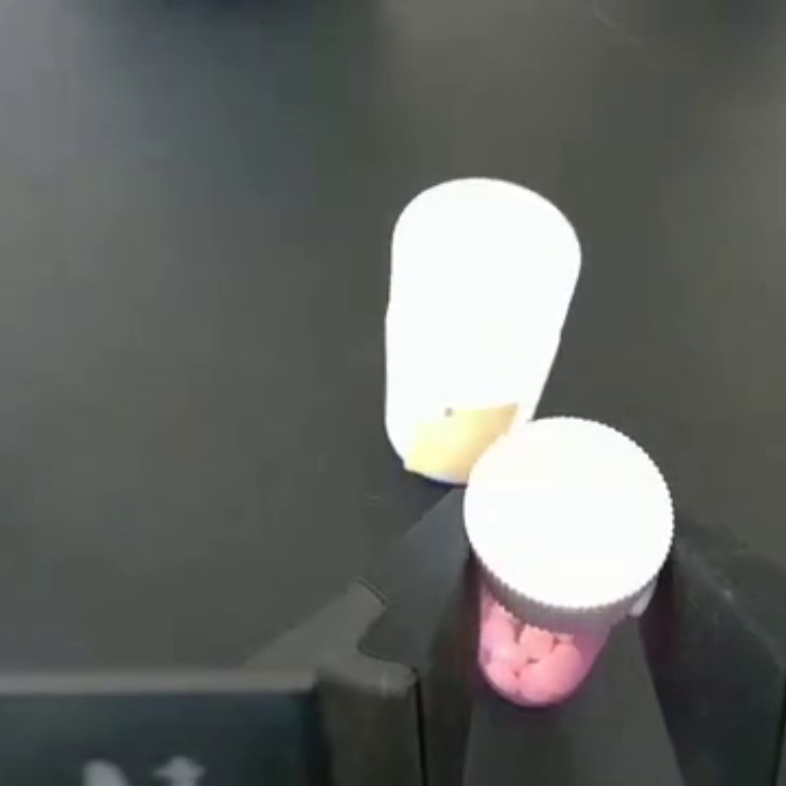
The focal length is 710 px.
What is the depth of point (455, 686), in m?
0.07
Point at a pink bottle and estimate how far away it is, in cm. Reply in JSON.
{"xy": [566, 503], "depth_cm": 8.9}
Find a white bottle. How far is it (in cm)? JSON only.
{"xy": [483, 247], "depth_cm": 11.5}
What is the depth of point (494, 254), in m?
0.12
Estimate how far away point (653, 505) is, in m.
0.09
